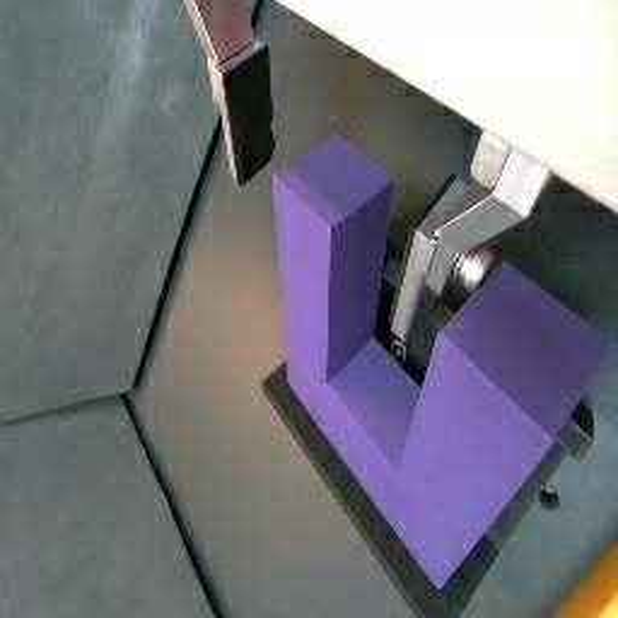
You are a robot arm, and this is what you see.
Estimate the camera's range to pixel (276, 471). Give it in cm. No need to be exact. Answer in JSON.
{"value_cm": 25}
Straight-line distance, pixel (329, 141) to pixel (462, 479) (cm)? No need to be exact. Answer in JSON.
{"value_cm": 10}
Please report the distance between the lens and pixel (329, 141). Give it in cm. No need to be exact. Answer in JSON.
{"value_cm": 14}
What's the depth of pixel (170, 327) in this frame (cm)? No need to be exact. Answer in JSON.
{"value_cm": 33}
Tell me if pixel (269, 339) is nearer to the camera than 64 cm. Answer in JSON.
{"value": true}
Which is the more distant of pixel (462, 479) and pixel (136, 544)? Answer in JSON.
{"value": "pixel (136, 544)"}
Let me know the depth of pixel (522, 172). Give it in cm. No need to be exact. Answer in JSON.
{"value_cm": 8}
